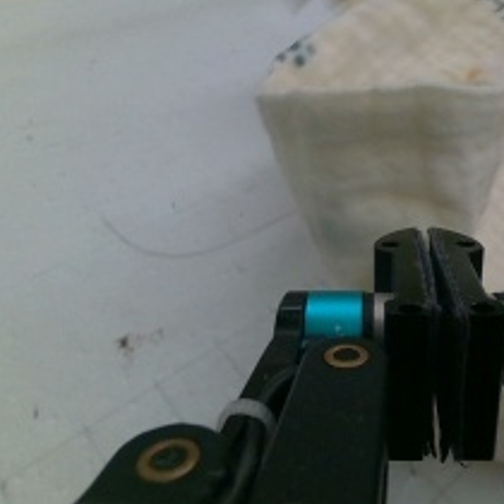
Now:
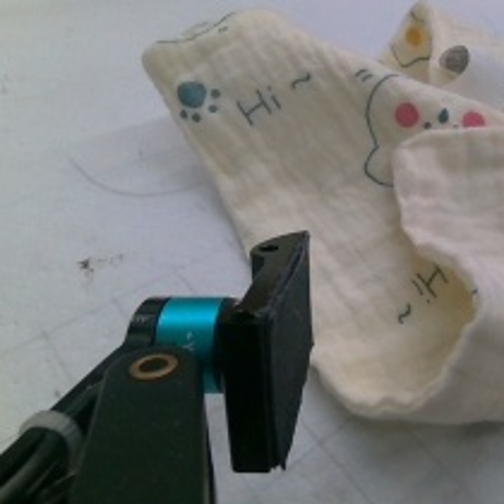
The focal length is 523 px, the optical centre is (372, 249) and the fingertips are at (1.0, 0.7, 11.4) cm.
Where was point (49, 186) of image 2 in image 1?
[81, 249]
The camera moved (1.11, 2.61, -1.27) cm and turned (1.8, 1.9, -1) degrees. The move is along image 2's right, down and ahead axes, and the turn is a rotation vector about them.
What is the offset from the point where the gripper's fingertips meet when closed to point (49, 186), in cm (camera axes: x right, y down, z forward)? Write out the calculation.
Same point in image 1: (81, 249)
Lens distortion: small
Corrected for the turn = (81, 249) rotated by (-1.8, -1.9, 1) degrees = (58, 260)
Parallax in y = 260 - 186 = 74 px
Pixels from centre = 260 - 249 = 11 px
Depth = (focal length * move down - pixels from centre * move ahead) / parallax = (523 * 2.61 - 11 * (-1.27)) / 74 = (1365.03 - (-13.97)) / 74 = 1379 / 74 = 18.6 cm
Right of the camera = (x - centre x) * depth / focal length = (49 - 372) * 18.6 / 523 = -11.5 cm
Down from the camera = (y - centre y) * depth / focal length = (186 - 249) * 18.6 / 523 = -2.2 cm
Offset = (right, down, depth) - fingertips = (-11.5, -2.2, 18.6) - (1.0, 0.7, 11.4) = (-12.5, -2.9, 7.2) cm
Between the fingers? no
